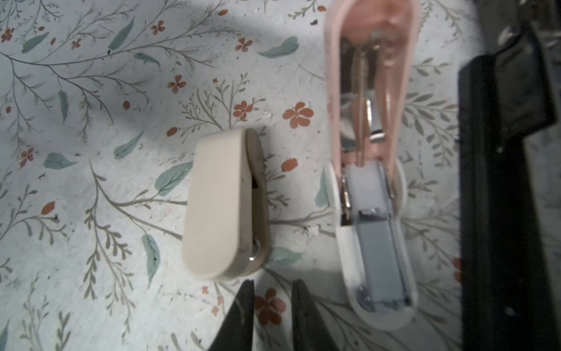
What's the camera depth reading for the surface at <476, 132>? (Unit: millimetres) About 98 millimetres.
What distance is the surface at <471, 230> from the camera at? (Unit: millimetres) About 90 millimetres.
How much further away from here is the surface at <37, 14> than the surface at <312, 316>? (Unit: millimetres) About 139 millimetres.
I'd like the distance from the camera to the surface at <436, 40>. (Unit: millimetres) About 121 millimetres.
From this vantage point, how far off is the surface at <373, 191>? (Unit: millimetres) About 85 millimetres.
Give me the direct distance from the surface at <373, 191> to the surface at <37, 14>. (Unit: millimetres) About 363 millimetres.
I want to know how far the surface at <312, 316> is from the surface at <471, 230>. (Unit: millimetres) About 75 millimetres.
